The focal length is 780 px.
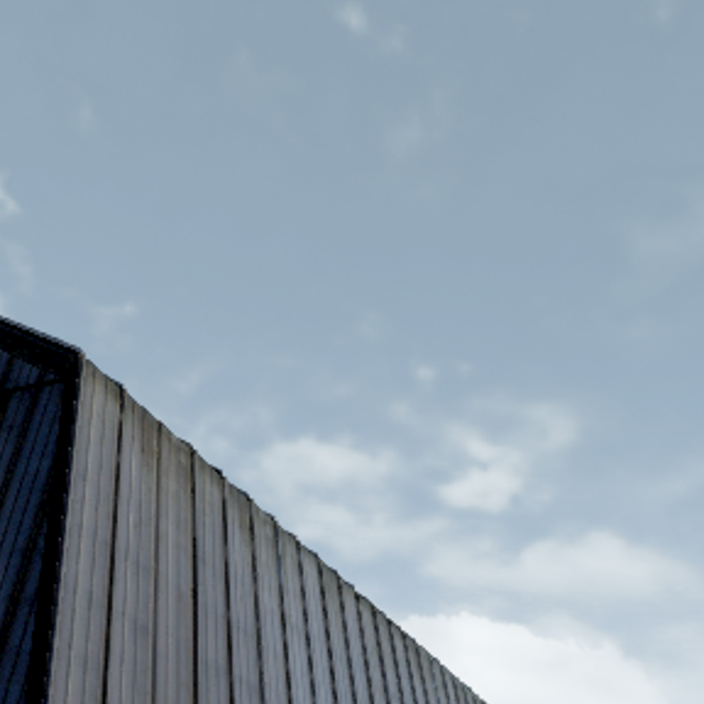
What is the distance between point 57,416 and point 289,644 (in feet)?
29.6

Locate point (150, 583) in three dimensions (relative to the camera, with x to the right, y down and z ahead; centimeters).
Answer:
(-406, 467, 1506)

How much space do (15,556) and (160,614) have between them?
3138 mm

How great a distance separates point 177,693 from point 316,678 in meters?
7.11

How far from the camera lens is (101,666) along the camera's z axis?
1274cm

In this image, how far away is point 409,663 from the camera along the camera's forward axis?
28.7 metres

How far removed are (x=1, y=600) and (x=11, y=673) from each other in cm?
149

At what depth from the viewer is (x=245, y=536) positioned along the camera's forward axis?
19964 mm

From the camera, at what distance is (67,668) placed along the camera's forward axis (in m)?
11.9

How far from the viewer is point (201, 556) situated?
17414mm

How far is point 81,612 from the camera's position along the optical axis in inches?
502

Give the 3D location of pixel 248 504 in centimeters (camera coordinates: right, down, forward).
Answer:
(-287, 418, 2081)

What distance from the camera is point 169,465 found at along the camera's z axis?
17523mm

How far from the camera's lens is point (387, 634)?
27.9 metres

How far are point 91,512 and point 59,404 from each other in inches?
108

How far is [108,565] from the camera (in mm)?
13950

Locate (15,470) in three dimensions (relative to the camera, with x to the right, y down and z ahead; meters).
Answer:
(-6.87, 2.47, 14.95)
